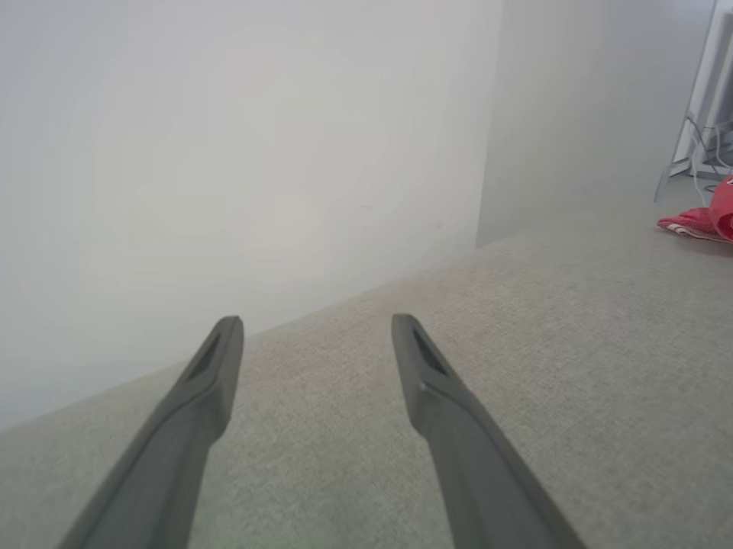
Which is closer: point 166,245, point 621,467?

point 621,467

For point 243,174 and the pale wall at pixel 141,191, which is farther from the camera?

point 243,174

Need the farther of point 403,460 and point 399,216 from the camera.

point 399,216

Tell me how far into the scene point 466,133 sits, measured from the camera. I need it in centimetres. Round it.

58 cm

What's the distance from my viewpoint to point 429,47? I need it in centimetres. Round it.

48 cm

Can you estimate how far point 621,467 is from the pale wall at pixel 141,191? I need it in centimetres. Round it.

40 cm

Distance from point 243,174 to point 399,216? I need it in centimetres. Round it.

24 cm

